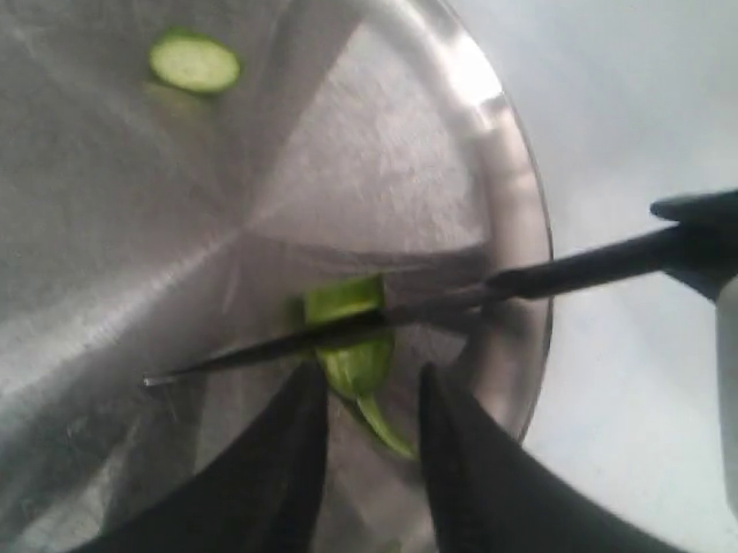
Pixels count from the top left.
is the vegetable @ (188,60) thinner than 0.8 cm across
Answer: nope
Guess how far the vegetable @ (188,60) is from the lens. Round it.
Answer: The vegetable @ (188,60) lies at roughly 17 cm from the camera.
